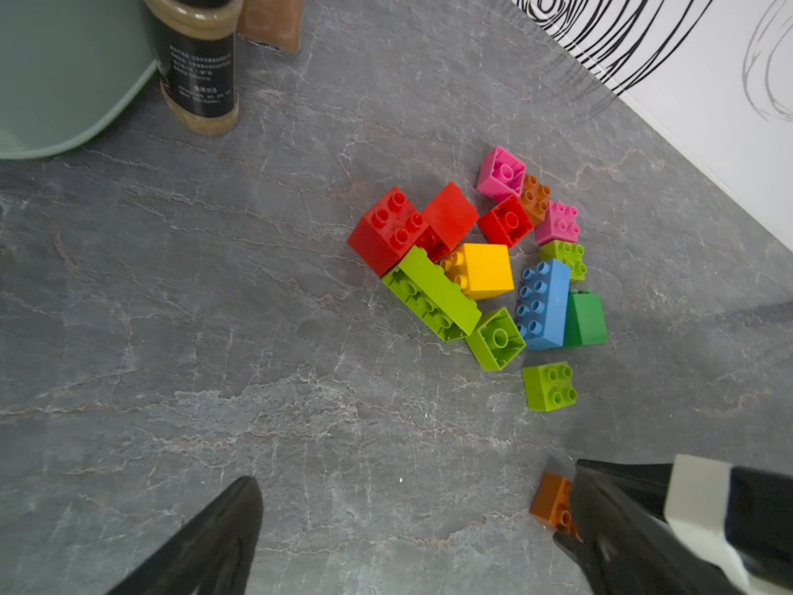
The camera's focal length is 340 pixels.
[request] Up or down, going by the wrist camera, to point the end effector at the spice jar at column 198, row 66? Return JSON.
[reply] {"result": "up"}
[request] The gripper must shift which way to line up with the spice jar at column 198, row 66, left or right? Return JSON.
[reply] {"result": "left"}
